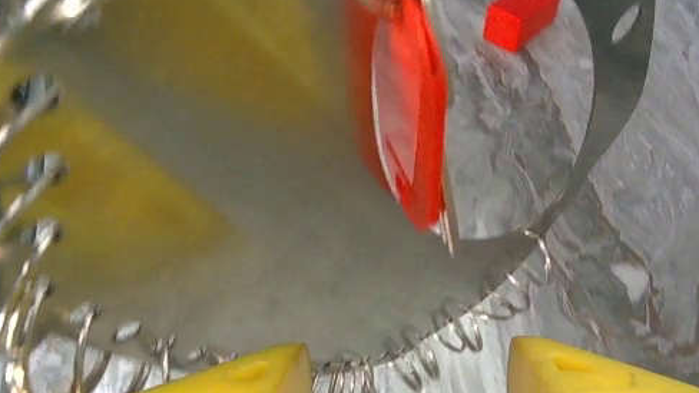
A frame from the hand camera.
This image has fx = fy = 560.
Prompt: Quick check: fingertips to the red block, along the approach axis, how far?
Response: 33.8 cm

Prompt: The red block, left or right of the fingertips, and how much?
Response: right 8.7 cm

